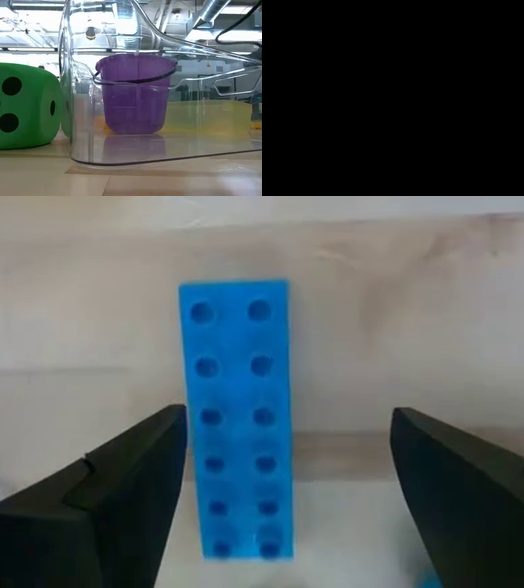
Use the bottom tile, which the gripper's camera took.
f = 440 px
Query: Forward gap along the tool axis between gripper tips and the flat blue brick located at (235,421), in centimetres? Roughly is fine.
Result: 2 cm.
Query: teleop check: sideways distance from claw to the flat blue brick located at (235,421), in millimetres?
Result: 15 mm to the left.
